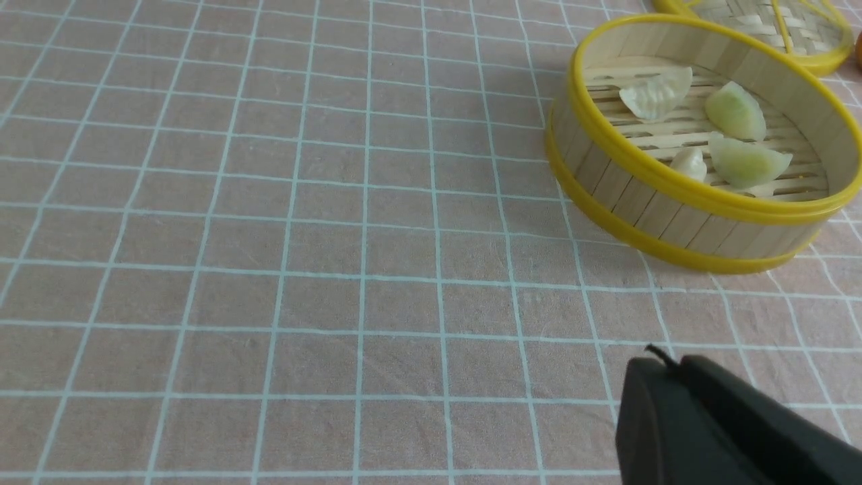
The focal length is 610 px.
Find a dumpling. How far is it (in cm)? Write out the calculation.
Pixel: (735, 112)
Edge pixels: (714, 91), (762, 140)
Apparent size = √((762 - 714)² + (140 - 91)²) = 69 px
Physical size ≈ 5.2 cm
Depth = focal length · physical size / apparent size = 610 · 5.2 / 69 = 46.0 cm
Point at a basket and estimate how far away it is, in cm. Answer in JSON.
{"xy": [674, 184], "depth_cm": 37.4}
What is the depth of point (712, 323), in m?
0.388
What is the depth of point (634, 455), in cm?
10.9
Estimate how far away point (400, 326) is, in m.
0.353
